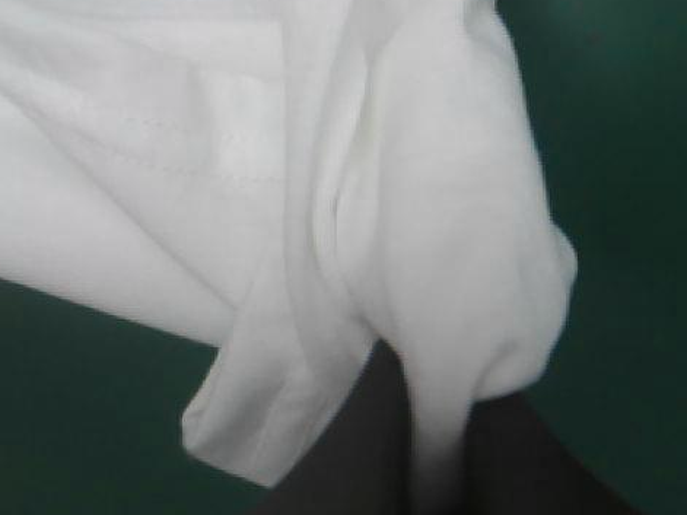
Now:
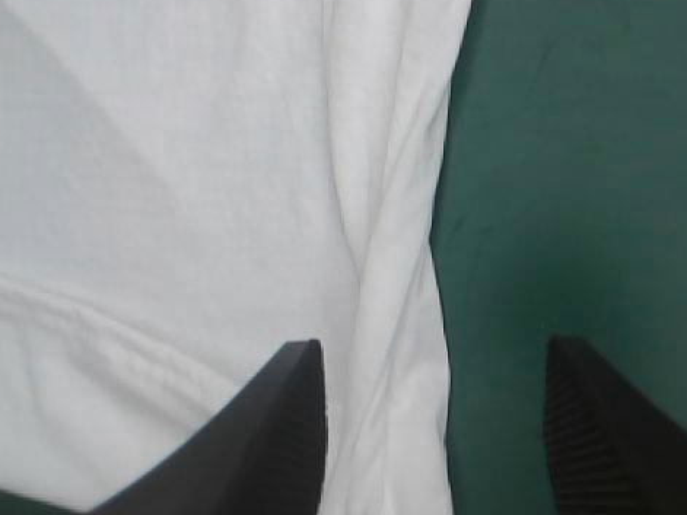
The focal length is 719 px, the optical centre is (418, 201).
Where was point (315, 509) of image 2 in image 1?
on the gripper
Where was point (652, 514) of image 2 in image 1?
on the gripper
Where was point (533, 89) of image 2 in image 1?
out of view
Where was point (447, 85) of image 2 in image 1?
out of view
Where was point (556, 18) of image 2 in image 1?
out of view
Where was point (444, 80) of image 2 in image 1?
out of view
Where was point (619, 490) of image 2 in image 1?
on the gripper
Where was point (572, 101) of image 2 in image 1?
out of view
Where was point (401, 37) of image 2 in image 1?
out of view
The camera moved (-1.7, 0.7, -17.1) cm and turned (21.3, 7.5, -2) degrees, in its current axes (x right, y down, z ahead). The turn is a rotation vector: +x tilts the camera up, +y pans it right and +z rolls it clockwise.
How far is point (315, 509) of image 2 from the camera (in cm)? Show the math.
Match in image 1: it moves with the camera, so can't triangulate
Depth by eye ≈ 11.4 cm
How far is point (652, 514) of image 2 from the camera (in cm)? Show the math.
Match in image 1: it moves with the camera, so can't triangulate
Depth by eye ≈ 7.0 cm
